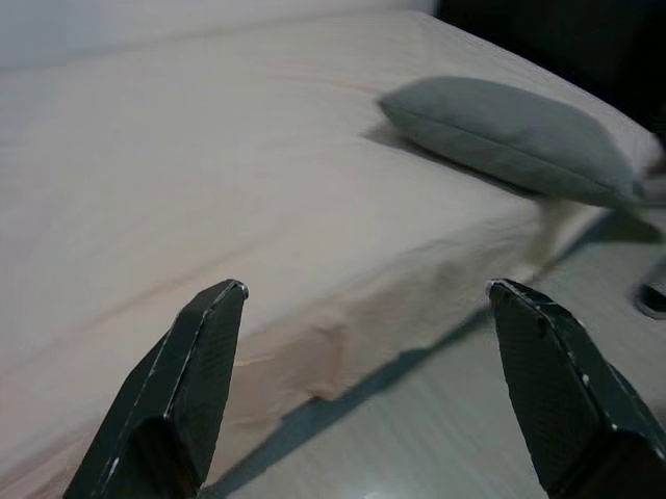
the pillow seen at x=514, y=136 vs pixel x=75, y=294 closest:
Pixel x=75, y=294
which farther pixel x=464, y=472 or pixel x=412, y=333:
Pixel x=464, y=472
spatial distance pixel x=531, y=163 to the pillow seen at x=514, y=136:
5 centimetres
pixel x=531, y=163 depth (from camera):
65 centimetres
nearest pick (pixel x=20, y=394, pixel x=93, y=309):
Pixel x=20, y=394
